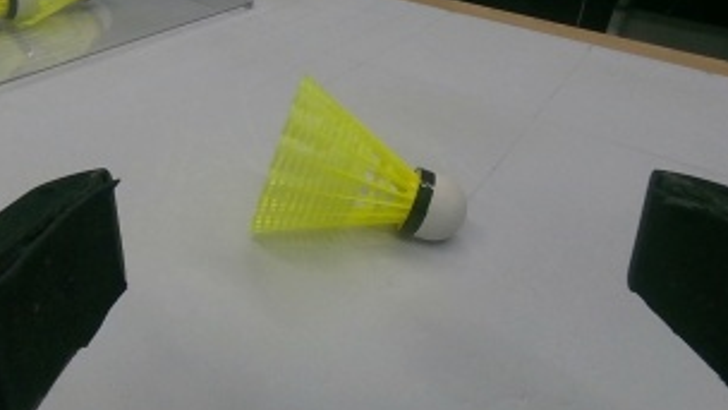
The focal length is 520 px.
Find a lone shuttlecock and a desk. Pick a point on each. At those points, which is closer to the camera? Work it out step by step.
Lone shuttlecock: at (353, 181), depth ≈ 19.2 cm
Desk: at (566, 111), depth ≈ 31.0 cm
Comparison: 19.2 < 31.0
Closer: lone shuttlecock
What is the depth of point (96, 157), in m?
0.250
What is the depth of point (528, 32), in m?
0.417
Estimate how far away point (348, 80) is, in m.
0.331
